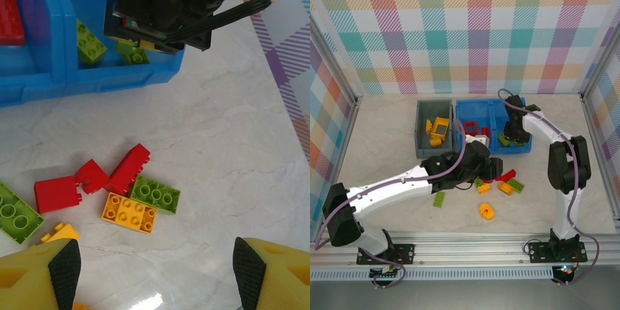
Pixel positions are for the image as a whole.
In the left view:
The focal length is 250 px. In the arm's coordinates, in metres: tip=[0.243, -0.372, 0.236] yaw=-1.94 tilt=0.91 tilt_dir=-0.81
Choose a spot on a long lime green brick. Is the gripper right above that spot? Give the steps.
Long lime green brick: pixel (5, 210)
Where the gripper would land: (59, 248)
Error right in the image ≈ -0.057 m
Error up in the image ≈ 0.035 m
Image right, in the arm's axes = (cos(yaw), sin(yaw)) = (cos(-1.94), sin(-1.94)) = (-0.361, -0.933)
Image up, in the arm's axes = (-sin(yaw), cos(yaw)) = (0.933, -0.361)
Move = error right · image right + error up · image up = -0.057 · (-0.361, -0.933) + 0.035 · (0.933, -0.361) = (0.053, 0.041) m
Goal = tip + move = (0.243, -0.372) + (0.053, 0.041) = (0.296, -0.331) m
Distance to move = √(0.053² + 0.041²) = 0.067 m
Lined up (within 0.02 m)? 0.067 ≥ 0.02, so no
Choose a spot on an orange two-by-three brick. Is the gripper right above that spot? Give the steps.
Orange two-by-three brick: pixel (129, 213)
Where the gripper would land: (59, 248)
Error right in the image ≈ 0.070 m
Error up in the image ≈ 0.039 m
Image right, in the arm's axes = (cos(yaw), sin(yaw)) = (cos(-1.94), sin(-1.94)) = (-0.361, -0.933)
Image up, in the arm's axes = (-sin(yaw), cos(yaw)) = (0.933, -0.361)
Move = error right · image right + error up · image up = 0.070 · (-0.361, -0.933) + 0.039 · (0.933, -0.361) = (0.011, -0.079) m
Goal = tip + move = (0.243, -0.372) + (0.011, -0.079) = (0.254, -0.451) m
Distance to move = √(0.011² + (-0.079)²) = 0.080 m
Lined up (within 0.02 m)? 0.080 ≥ 0.02, so no
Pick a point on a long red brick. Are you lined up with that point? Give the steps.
Long red brick: pixel (129, 169)
Where the gripper would land: (59, 248)
Error right in the image ≈ 0.063 m
Error up in the image ≈ 0.087 m
Image right, in the arm's axes = (cos(yaw), sin(yaw)) = (cos(-1.94), sin(-1.94)) = (-0.361, -0.933)
Image up, in the arm's axes = (-sin(yaw), cos(yaw)) = (0.933, -0.361)
Move = error right · image right + error up · image up = 0.063 · (-0.361, -0.933) + 0.087 · (0.933, -0.361) = (0.058, -0.090) m
Goal = tip + move = (0.243, -0.372) + (0.058, -0.090) = (0.301, -0.462) m
Distance to move = √(0.058² + (-0.090)²) = 0.107 m
Lined up (within 0.02 m)? 0.107 ≥ 0.02, so no
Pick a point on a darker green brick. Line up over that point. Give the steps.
Darker green brick: pixel (155, 193)
Where the gripper would land: (59, 248)
Error right in the image ≈ 0.106 m
Error up in the image ≈ 0.065 m
Image right, in the arm's axes = (cos(yaw), sin(yaw)) = (cos(-1.94), sin(-1.94)) = (-0.361, -0.933)
Image up, in the arm's axes = (-sin(yaw), cos(yaw)) = (0.933, -0.361)
Move = error right · image right + error up · image up = 0.106 · (-0.361, -0.933) + 0.065 · (0.933, -0.361) = (0.022, -0.122) m
Goal = tip + move = (0.243, -0.372) + (0.022, -0.122) = (0.265, -0.494) m
Distance to move = √(0.022² + (-0.122)²) = 0.124 m
Already lined up (within 0.02 m)? 0.124 ≥ 0.02, so no
